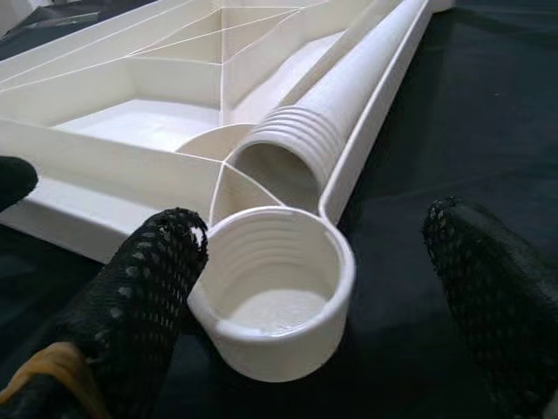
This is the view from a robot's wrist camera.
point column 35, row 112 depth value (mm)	309
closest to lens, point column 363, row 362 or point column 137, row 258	point column 137, row 258
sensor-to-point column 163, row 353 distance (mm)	71
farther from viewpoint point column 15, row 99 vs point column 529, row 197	point column 15, row 99
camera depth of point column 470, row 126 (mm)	254
